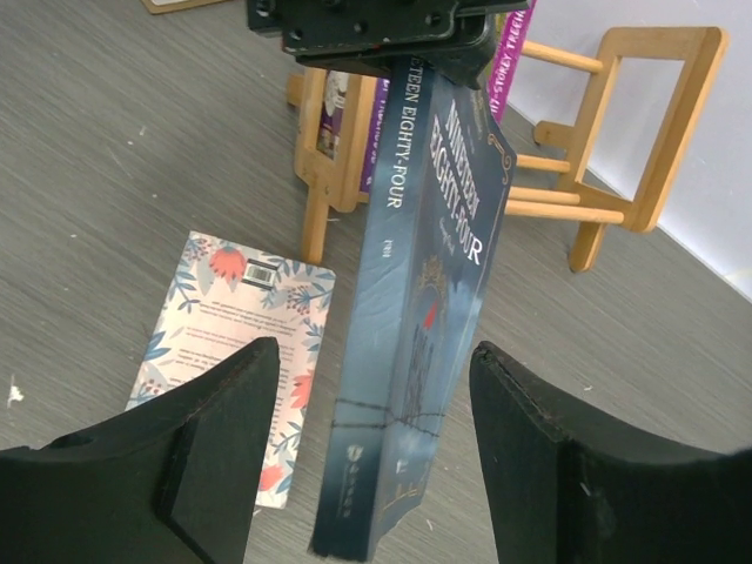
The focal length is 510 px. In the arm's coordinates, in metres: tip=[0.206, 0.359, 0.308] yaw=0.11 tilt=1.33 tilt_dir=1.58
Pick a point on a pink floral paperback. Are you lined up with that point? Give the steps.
Pink floral paperback: pixel (247, 294)
Going straight down, the gripper lands at: (371, 350)
Offset right in the image ≈ -0.007 m
Offset up in the image ≈ 0.129 m
Image right, in the arm's axes = (cos(yaw), sin(yaw)) = (cos(0.11), sin(0.11)) = (0.994, 0.110)
Image up, in the arm's axes = (-sin(yaw), cos(yaw)) = (-0.110, 0.994)
Move = offset right * image right + offset up * image up = -0.007 * (0.994, 0.110) + 0.129 * (-0.110, 0.994) = (-0.021, 0.127) m
Goal = tip + move = (0.206, 0.359) + (-0.021, 0.127) = (0.185, 0.486) m
Length of the move = sqrt((-0.021)^2 + 0.127^2) = 0.129 m
Lined up (within 0.02 m)? 0.129 >= 0.02, so no
